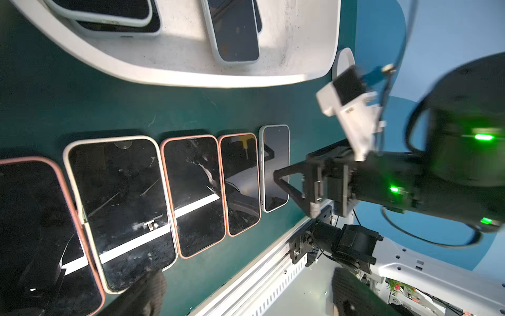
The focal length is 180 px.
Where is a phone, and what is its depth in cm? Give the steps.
Pixel: (274, 134)
Opposite edges: (274, 125), (275, 209)
Size in the image = √((275 - 274)² + (209 - 125)²) = 84 px
Physical size ≈ 15.3 cm
Depth = focal length · physical size / size in the image = 180 · 15.3 / 84 = 32.8 cm
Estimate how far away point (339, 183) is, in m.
0.19
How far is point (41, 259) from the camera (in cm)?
14.8
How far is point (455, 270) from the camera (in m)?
0.29
